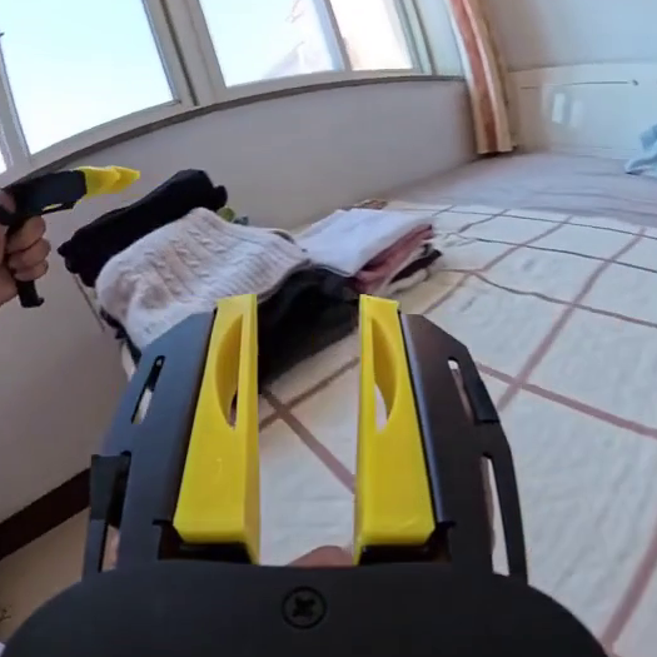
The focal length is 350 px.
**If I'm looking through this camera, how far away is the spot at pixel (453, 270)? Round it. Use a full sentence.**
From the lens, the spot at pixel (453, 270) is about 66 cm away.

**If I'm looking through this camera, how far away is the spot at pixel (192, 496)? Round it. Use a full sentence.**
From the lens, the spot at pixel (192, 496) is about 6 cm away.

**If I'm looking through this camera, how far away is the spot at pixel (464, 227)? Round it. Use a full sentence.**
From the lens, the spot at pixel (464, 227) is about 89 cm away.

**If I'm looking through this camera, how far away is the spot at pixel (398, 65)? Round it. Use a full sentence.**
From the lens, the spot at pixel (398, 65) is about 173 cm away.

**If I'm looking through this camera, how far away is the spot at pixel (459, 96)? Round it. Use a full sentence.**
From the lens, the spot at pixel (459, 96) is about 174 cm away.

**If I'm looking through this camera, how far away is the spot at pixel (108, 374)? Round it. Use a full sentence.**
From the lens, the spot at pixel (108, 374) is about 116 cm away.

